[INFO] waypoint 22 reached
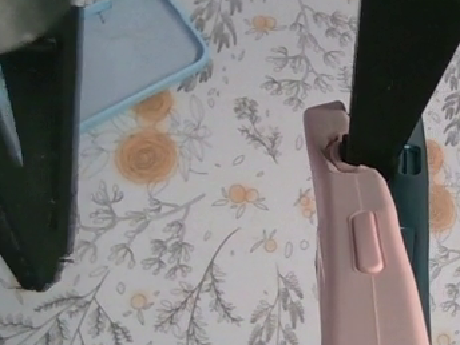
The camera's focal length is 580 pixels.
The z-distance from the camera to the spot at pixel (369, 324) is 7.4 cm.
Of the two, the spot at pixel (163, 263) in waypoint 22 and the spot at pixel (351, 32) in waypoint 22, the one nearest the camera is the spot at pixel (163, 263) in waypoint 22.
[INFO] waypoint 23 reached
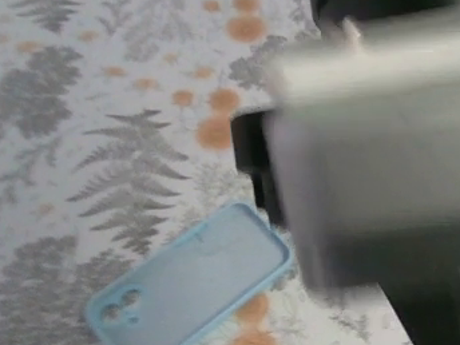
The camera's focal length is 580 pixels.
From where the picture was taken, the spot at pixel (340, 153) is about 6.5 cm away.
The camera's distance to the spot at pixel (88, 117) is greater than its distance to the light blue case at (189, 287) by 11.4 cm.
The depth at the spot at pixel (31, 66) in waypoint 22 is 16.0 cm.
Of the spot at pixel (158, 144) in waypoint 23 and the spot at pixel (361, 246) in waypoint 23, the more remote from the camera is the spot at pixel (158, 144) in waypoint 23.
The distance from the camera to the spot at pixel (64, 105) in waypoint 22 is 15.9 cm.
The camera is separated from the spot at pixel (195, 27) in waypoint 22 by 44.5 cm.
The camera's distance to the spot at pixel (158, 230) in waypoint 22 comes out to 39.5 cm.
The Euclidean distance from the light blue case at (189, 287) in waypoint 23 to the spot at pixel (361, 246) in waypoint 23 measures 40.9 cm.
